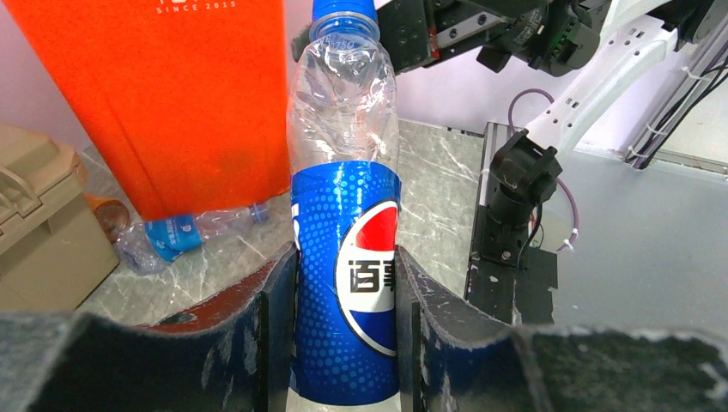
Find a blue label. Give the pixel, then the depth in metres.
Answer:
(185,236), 0.490 metres

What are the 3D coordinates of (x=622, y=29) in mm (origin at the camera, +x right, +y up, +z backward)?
(317, 218, -447)

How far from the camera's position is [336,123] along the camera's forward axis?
0.430 feet

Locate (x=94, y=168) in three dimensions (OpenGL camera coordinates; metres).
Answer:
(-0.467, 0.069, -0.638)

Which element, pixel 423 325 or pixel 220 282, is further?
pixel 220 282

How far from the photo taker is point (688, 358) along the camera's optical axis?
3.3 centimetres

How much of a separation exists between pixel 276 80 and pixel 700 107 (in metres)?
0.805

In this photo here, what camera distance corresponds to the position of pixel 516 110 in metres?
0.780

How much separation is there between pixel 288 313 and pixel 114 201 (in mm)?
547

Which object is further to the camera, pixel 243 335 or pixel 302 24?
pixel 302 24

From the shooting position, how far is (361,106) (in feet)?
0.436

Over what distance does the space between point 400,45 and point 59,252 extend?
421mm

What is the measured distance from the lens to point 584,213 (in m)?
0.630

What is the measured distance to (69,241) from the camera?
411 millimetres

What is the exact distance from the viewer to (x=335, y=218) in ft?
0.407

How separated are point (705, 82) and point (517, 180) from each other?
40.8 centimetres

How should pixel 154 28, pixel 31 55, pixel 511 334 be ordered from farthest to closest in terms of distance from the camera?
pixel 31 55 → pixel 154 28 → pixel 511 334

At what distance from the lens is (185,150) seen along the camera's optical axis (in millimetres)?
479
